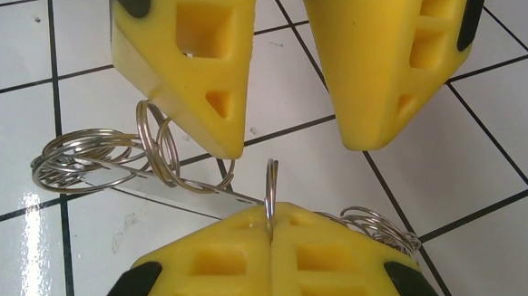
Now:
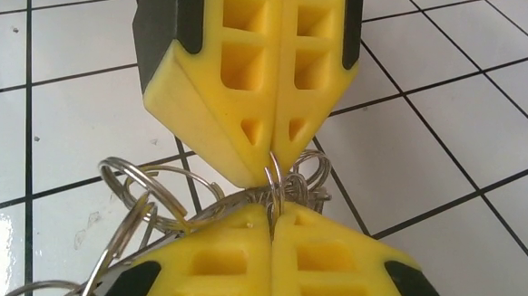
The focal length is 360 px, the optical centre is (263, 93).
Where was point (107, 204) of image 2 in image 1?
[142, 205]
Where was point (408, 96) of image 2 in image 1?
[452, 83]
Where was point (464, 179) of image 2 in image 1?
[516, 175]
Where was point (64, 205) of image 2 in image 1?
[99, 206]
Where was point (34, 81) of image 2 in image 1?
[59, 74]
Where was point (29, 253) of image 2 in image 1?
[68, 257]
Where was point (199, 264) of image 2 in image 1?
on the gripper
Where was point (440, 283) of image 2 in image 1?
[494, 289]
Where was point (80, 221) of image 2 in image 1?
[116, 223]
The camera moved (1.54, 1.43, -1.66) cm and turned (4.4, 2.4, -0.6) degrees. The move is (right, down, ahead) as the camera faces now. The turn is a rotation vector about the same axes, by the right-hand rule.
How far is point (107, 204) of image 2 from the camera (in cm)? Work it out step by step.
Match in image 1: (142, 205)
Lens distortion: small
With the camera's turn undone = (142, 205) rotated by (-4.4, -2.4, 0.6) degrees = (120, 237)
Disparity in y = 237 - 204 = 33 px
Pixels from centre = 237 - 93 = 144 px
Depth = (focal length * move down - pixels from centre * move ahead) / disparity = (360 * 1.43 - 144 * (-1.66)) / 33 = (514.8 - (-239.04)) / 33 = 753.84 / 33 = 22.8 cm
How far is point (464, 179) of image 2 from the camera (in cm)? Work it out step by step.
Match in image 1: (516, 175)
Lens distortion: small
With the camera's turn undone = (516, 175) rotated by (-4.4, -2.4, 0.6) degrees = (498, 204)
Disparity in x = 498 - 464 = 34 px
Pixels from centre = 498 - 263 = 235 px
Depth = (focal length * move right - pixels from centre * move ahead) / disparity = (360 * 1.54 - 235 * (-1.66)) / 34 = (554.4 - (-390.1)) / 34 = 944.5 / 34 = 27.8 cm
